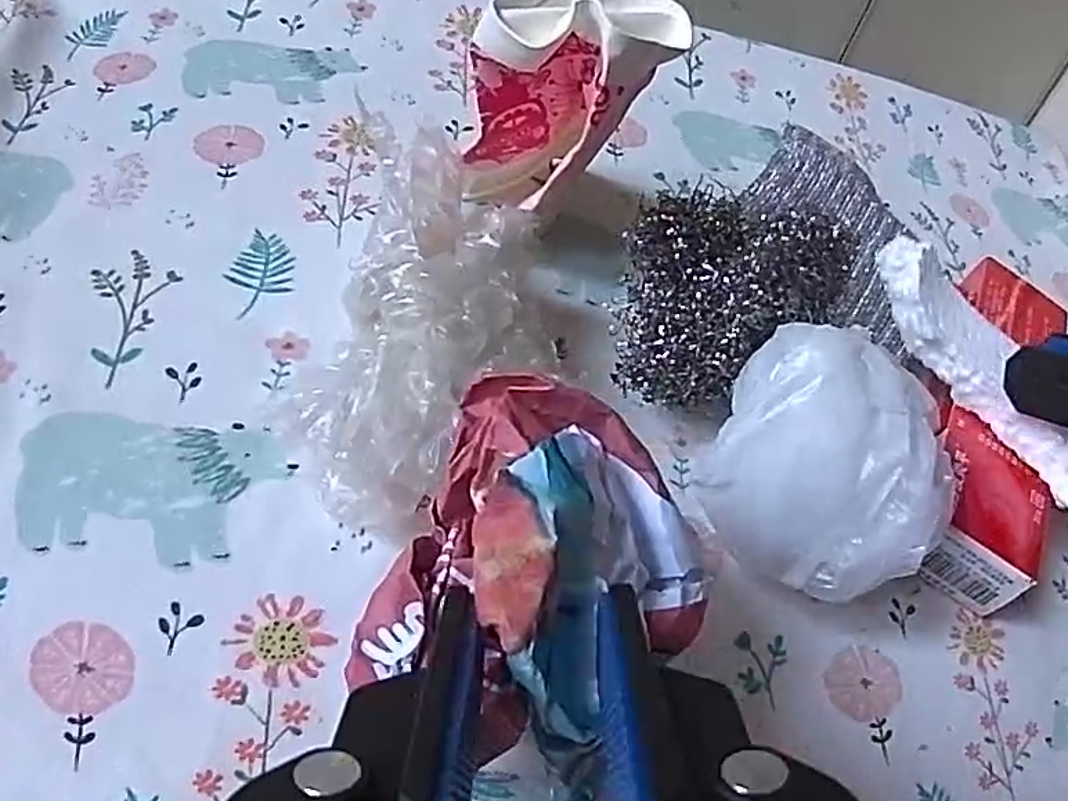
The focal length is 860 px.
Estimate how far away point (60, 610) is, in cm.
15.4
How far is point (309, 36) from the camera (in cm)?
29.0
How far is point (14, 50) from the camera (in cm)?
24.4
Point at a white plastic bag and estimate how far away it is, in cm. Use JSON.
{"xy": [829, 487], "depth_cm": 17.1}
